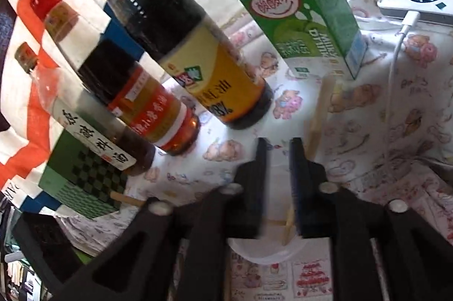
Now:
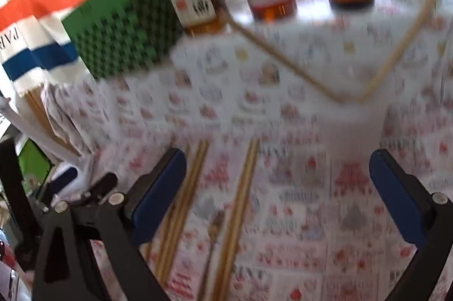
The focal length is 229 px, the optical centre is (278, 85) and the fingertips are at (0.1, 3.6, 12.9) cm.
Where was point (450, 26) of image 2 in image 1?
[387, 86]
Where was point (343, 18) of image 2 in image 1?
[234, 143]
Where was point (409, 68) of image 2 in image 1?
[349, 150]
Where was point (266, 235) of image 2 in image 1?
out of view
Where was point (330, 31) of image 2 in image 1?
[226, 161]
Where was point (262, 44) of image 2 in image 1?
[180, 182]
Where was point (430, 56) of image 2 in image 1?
[372, 130]
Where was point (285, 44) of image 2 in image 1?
[197, 179]
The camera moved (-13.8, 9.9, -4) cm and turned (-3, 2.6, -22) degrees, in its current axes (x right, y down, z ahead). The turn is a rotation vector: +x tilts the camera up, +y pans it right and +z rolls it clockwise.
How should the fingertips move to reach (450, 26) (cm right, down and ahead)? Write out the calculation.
In image 1: (387, 86)
Lens distortion: too large to triangulate
Depth by eye ≈ 22.1 cm
Right of the camera ≈ 21.7 cm
Down from the camera ≈ -7.5 cm
From the fingertips = (right, down, depth) - fingertips = (21.7, -7.5, 22.1) - (0.1, 3.6, 12.9) = (21.6, -11.1, 9.2) cm
Would the fingertips close on that exact spot? no
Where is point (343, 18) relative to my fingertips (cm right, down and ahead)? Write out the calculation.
In image 1: (234, 143)
Lens distortion: small
Corrected for the turn = (234, 143) rotated by (3, -2.6, 22) degrees = (207, 109)
Disparity in x = 207 - 343 = -136 px
Pixels from centre = 207 - 278 = -71 px
Depth = (focal length × move right - pixels from centre × move ahead) / disparity = (229 × (-13.8) - (-71) × (-4)) / (-136) = (-3160.2 - 284) / (-136) = -3444.2 / (-136) = 25.3 cm
Right of the camera ≈ 7.6 cm
Down from the camera ≈ -7.9 cm
From the fingertips = (right, down, depth) - fingertips = (7.6, -7.9, 25.3) - (0.1, 3.6, 12.9) = (7.5, -11.5, 12.4) cm
Would the fingertips close on that exact spot? no
